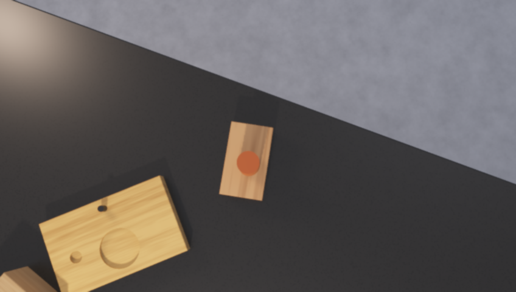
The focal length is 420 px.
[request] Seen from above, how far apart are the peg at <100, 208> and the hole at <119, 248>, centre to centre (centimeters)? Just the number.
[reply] 4.0
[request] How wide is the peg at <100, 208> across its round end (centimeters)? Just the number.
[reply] 0.6
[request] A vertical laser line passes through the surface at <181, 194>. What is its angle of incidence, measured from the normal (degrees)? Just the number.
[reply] 0
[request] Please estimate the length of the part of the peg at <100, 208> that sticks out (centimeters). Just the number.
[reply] 0.9
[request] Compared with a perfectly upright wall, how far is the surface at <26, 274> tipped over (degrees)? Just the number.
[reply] 0
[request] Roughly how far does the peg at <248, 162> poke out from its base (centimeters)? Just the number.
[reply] 2.9
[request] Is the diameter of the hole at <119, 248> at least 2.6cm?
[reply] yes
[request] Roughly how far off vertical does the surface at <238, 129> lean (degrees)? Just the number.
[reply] 90
